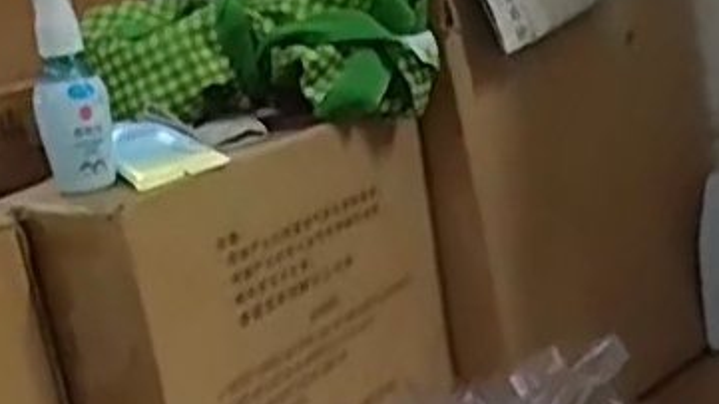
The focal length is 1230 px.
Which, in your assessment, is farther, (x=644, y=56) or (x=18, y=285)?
(x=644, y=56)

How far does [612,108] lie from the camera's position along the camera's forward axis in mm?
966

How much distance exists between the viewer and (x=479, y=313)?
34.01 inches

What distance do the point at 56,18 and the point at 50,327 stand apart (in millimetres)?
164

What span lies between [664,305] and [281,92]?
1.302ft

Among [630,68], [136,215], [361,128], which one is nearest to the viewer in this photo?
[136,215]

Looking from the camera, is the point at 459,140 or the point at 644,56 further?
the point at 644,56

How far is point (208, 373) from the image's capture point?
66.6cm

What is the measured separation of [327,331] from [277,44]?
17.9 centimetres

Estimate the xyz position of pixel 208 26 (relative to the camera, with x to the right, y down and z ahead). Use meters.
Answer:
(-0.096, -0.111, 0.778)

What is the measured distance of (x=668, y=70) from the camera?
3.319ft

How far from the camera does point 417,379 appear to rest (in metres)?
0.827

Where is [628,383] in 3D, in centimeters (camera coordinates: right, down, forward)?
(21.5, 14.5, 98.4)

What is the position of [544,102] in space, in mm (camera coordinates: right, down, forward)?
(135, -72, 899)

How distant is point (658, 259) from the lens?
1002mm

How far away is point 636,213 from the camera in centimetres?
98.5

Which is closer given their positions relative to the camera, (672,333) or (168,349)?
(168,349)

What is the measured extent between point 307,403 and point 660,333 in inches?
15.08

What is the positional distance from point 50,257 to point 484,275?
12.85 inches

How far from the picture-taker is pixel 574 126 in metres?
0.932

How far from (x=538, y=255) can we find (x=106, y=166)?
1.161ft

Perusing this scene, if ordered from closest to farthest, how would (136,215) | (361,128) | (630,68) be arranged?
(136,215)
(361,128)
(630,68)

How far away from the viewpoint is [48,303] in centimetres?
65.5
